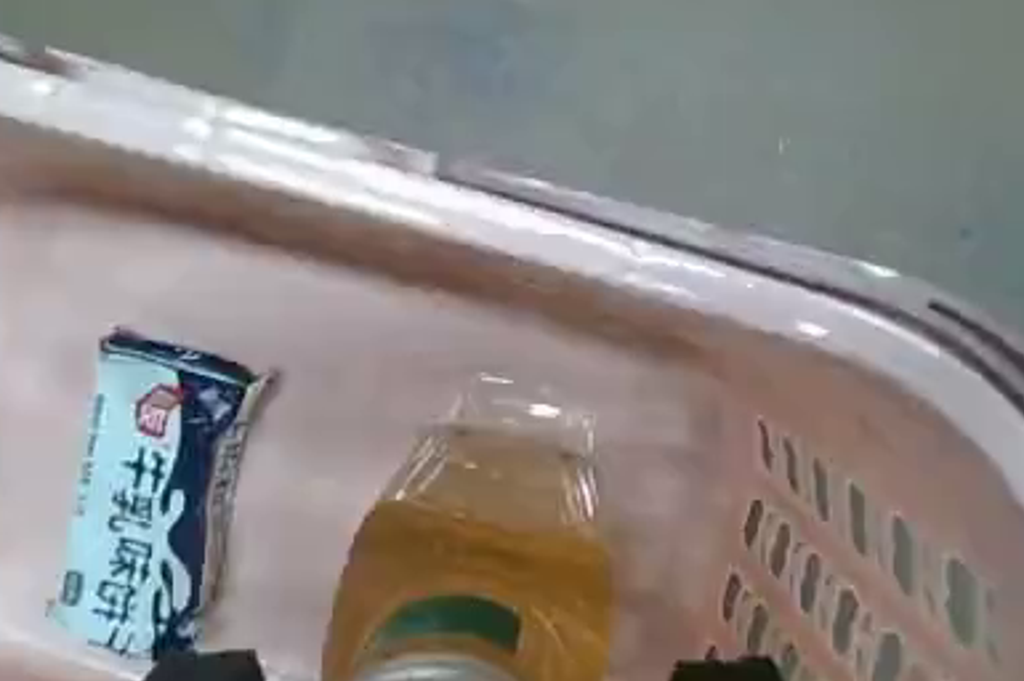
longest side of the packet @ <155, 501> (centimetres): 8.8
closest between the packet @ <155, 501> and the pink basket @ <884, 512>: pink basket
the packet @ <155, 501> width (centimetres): 4.2
